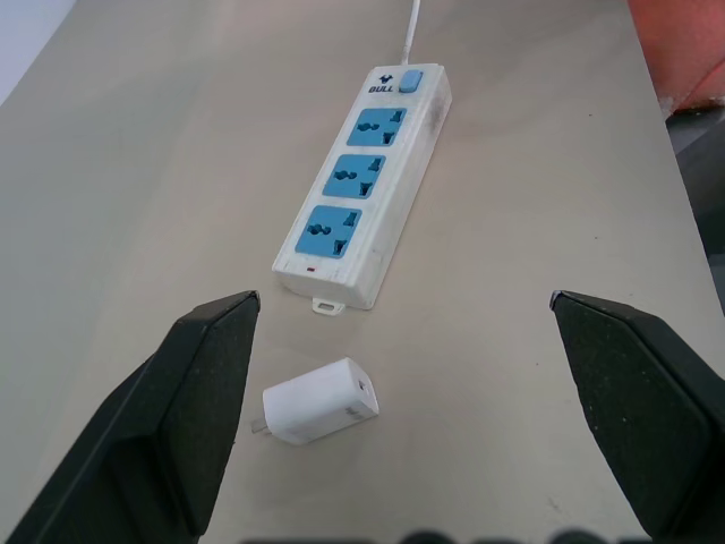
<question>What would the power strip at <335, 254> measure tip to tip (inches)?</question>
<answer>approx. 6.8 inches</answer>
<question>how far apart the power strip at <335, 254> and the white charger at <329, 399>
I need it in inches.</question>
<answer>approx. 3.1 inches</answer>
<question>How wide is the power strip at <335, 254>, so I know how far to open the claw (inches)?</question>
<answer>approx. 2.3 inches</answer>
